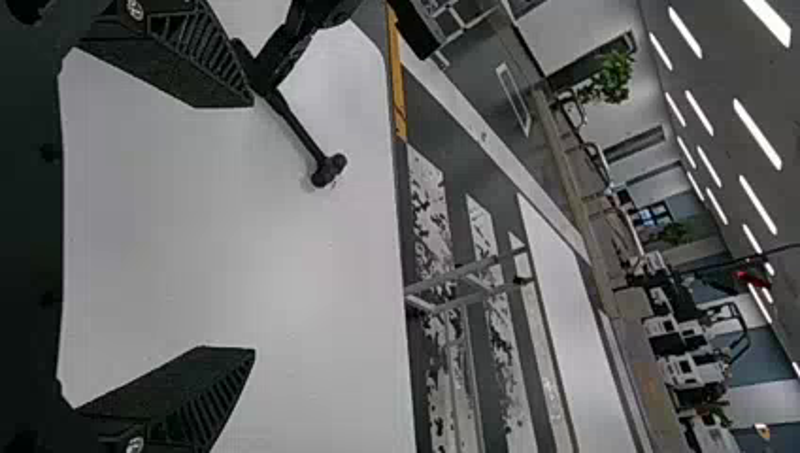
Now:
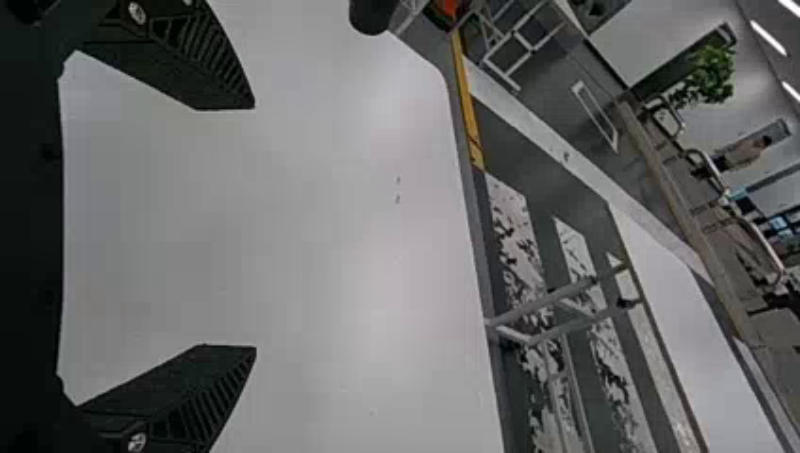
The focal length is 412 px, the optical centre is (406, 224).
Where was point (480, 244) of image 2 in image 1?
[396, 215]
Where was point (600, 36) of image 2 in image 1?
[526, 24]
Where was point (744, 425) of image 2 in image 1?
[596, 386]
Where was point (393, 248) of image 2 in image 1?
[328, 233]
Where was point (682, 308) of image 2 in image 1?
[564, 289]
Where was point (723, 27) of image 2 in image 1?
[628, 34]
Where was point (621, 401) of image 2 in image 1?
[505, 363]
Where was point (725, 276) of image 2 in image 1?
[600, 258]
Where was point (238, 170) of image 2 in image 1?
[180, 149]
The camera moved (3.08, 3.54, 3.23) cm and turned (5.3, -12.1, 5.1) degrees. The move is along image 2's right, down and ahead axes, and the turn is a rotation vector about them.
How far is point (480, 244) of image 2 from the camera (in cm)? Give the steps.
Same point in image 1: (396, 215)
Lens distortion: small
With the camera's turn undone = (396, 215) rotated by (-5.3, 12.1, -5.1) degrees = (485, 250)
Disparity in y = 250 - 244 = 6 px, too small to triangulate
Estimated depth ≈ 206.3 cm
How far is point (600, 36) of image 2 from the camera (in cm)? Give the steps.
Same point in image 1: (526, 24)
Lens distortion: small
With the camera's turn undone = (526, 24) rotated by (-5.3, 12.1, -5.1) degrees = (602, 41)
Disparity in y = 41 - 36 = 5 px, too small to triangulate
Estimated depth ≈ 805.4 cm
